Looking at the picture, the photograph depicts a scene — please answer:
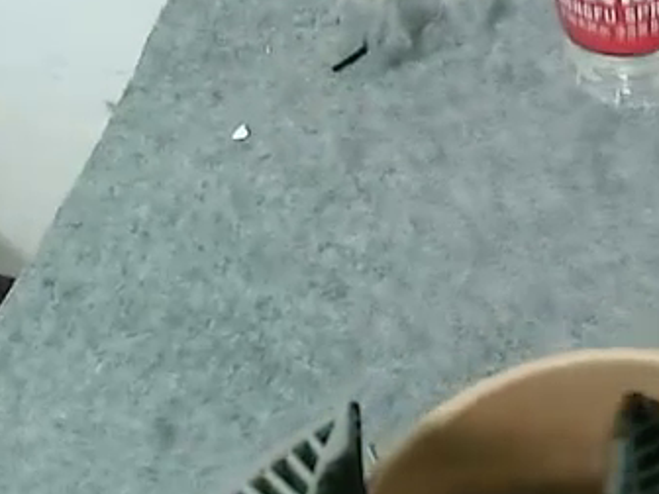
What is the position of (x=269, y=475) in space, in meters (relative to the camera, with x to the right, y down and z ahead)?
(-0.007, 0.028, 0.111)

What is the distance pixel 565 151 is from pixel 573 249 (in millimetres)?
40

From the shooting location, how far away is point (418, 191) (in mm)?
326

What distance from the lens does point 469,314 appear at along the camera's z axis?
0.968 ft

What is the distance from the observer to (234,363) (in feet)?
1.064

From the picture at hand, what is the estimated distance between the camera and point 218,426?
1.032 ft

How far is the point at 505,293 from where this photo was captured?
0.966 ft

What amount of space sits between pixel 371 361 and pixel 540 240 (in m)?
0.071

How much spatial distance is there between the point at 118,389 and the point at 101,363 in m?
0.017

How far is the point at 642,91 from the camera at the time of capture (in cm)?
30.5

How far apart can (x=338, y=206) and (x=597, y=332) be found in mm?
110

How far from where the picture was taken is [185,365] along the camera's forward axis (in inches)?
13.08

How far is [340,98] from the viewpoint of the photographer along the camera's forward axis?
361mm

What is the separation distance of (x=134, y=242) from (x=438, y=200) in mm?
129

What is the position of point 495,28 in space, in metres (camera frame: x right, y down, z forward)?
(0.065, -0.086, 0.347)

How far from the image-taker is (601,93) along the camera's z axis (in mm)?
319

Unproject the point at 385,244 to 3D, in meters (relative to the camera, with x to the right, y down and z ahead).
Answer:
(0.020, -0.001, 0.322)

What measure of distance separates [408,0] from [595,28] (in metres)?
0.103
